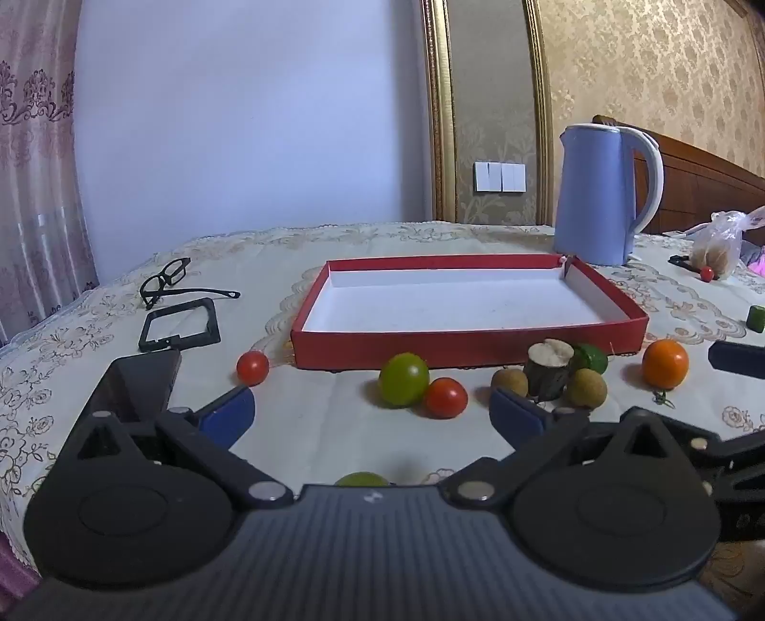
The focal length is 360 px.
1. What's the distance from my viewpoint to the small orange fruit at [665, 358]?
7.9 in
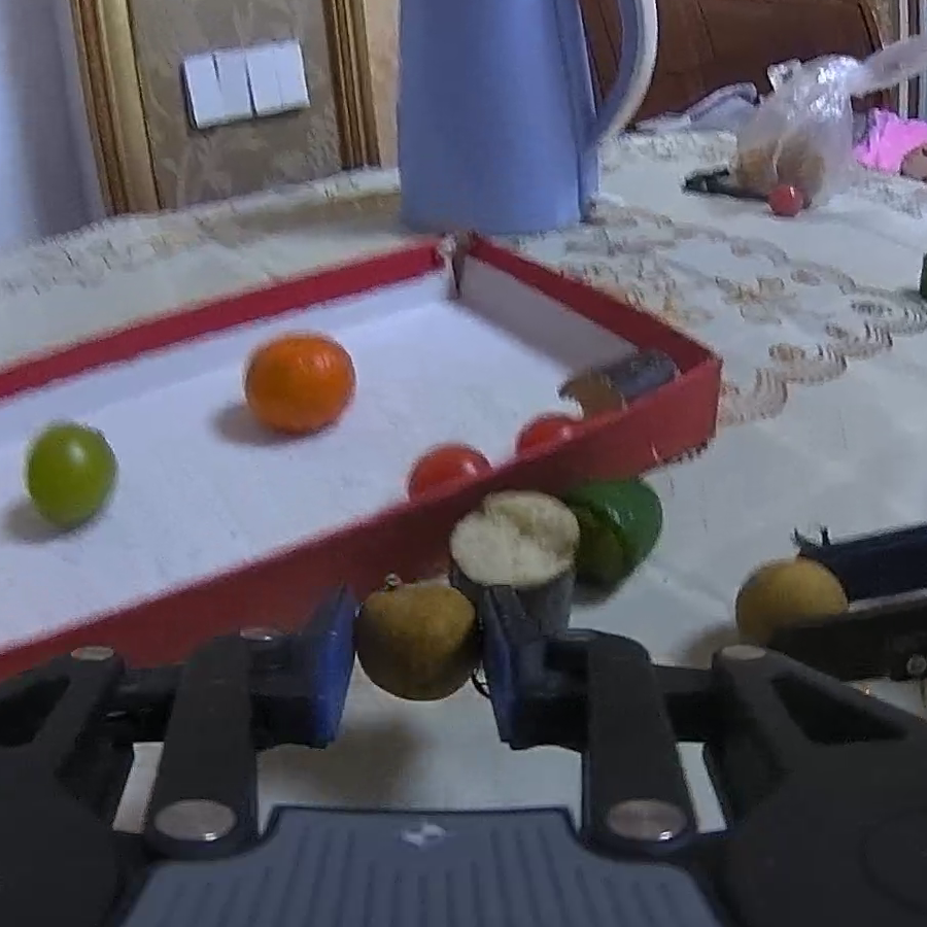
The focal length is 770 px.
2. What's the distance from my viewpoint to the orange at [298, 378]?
11.5 in
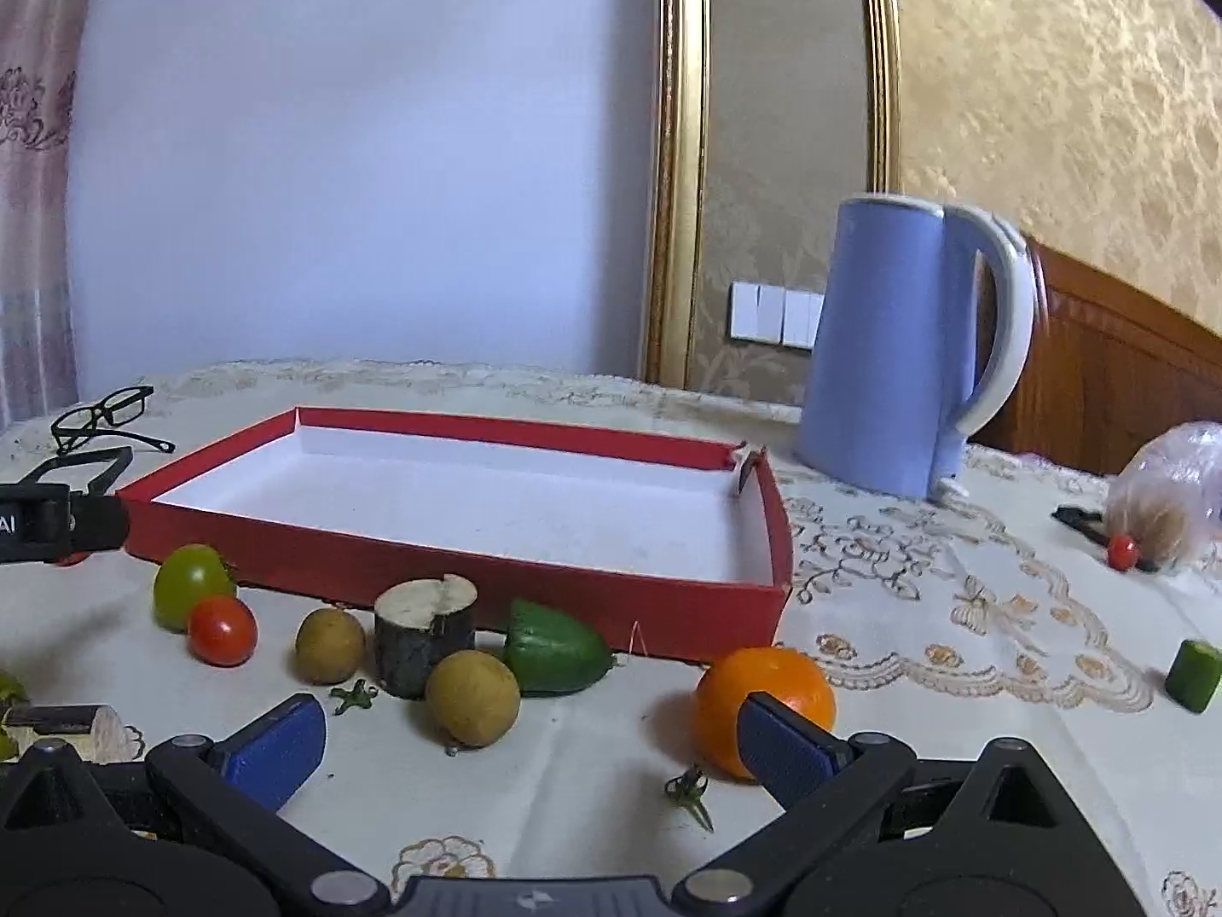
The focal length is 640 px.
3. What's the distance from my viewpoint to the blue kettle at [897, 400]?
16.0 in
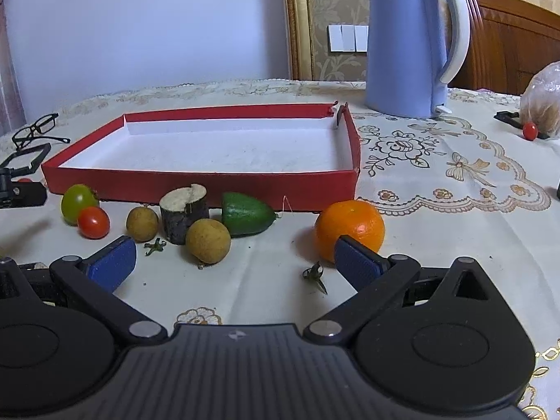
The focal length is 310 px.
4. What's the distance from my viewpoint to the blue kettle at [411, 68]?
15.3 in
